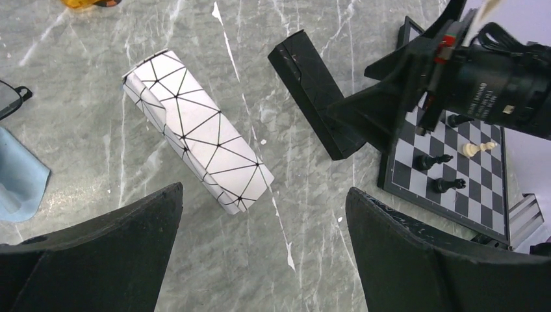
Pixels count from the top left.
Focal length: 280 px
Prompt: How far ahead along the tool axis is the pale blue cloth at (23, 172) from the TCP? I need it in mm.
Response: 48

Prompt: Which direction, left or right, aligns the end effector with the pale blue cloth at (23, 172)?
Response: left

